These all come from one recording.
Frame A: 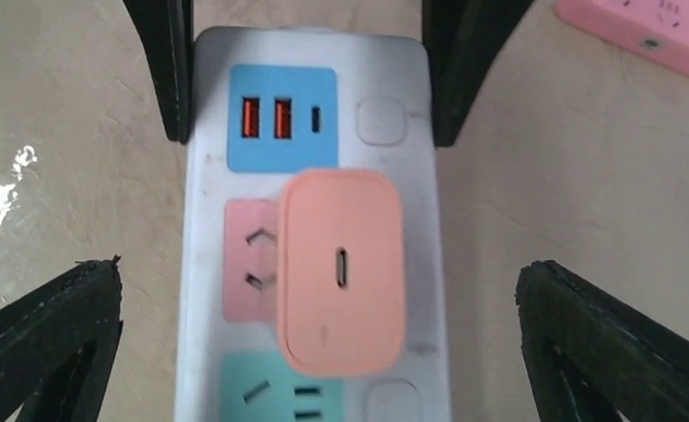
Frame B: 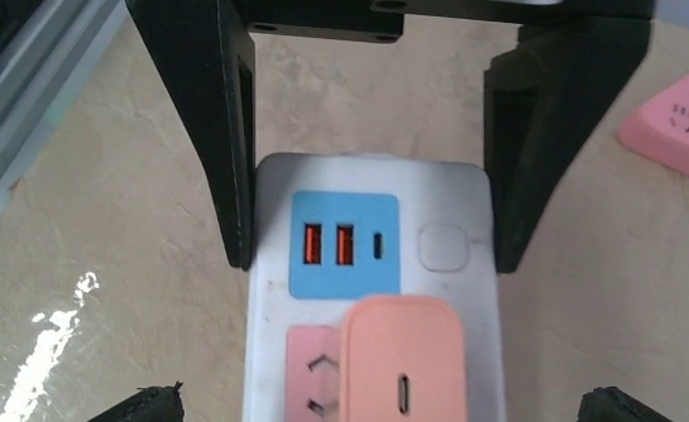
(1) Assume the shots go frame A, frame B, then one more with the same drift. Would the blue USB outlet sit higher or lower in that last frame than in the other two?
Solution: lower
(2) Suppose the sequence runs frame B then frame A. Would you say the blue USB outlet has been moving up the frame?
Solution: yes
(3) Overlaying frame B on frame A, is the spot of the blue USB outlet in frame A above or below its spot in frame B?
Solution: above
